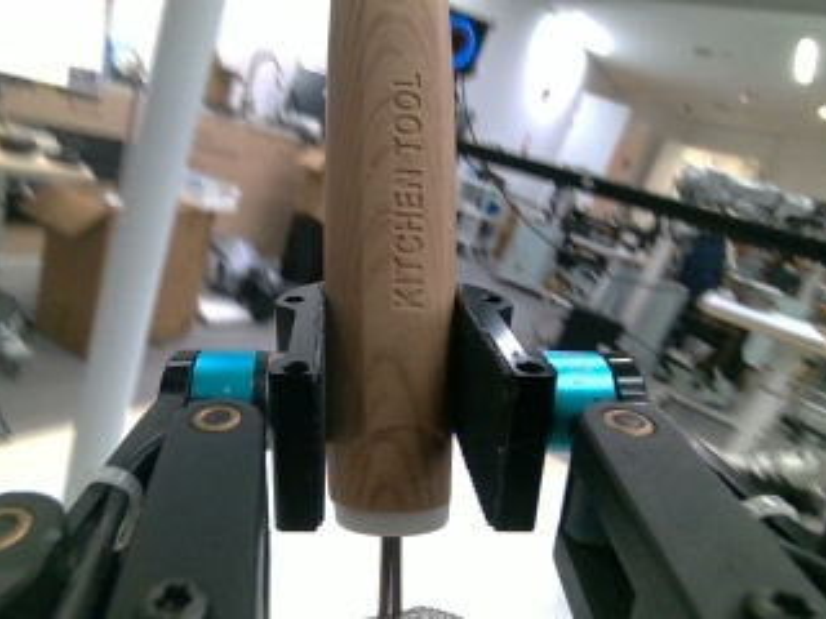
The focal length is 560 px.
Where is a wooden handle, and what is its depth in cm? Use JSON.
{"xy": [391, 194], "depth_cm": 8.5}
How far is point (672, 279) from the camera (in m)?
3.104
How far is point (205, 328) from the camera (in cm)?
230.9
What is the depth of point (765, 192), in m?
2.446
